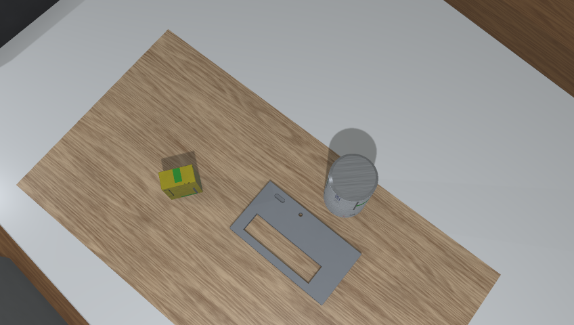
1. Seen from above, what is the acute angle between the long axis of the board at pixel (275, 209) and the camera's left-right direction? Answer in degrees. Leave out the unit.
39
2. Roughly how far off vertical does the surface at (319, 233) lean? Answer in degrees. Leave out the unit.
90
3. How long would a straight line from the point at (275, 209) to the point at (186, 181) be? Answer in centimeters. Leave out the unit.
14
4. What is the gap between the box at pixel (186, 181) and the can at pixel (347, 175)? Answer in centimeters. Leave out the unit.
19
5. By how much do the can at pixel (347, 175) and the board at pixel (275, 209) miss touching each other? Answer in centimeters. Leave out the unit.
2
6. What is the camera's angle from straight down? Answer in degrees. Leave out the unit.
17
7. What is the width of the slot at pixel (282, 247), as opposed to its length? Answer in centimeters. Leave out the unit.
3
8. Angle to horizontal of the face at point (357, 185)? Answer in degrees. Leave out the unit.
0
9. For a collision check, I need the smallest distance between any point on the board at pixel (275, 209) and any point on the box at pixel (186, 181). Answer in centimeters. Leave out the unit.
7
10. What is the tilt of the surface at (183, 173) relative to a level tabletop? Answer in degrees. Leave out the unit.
0
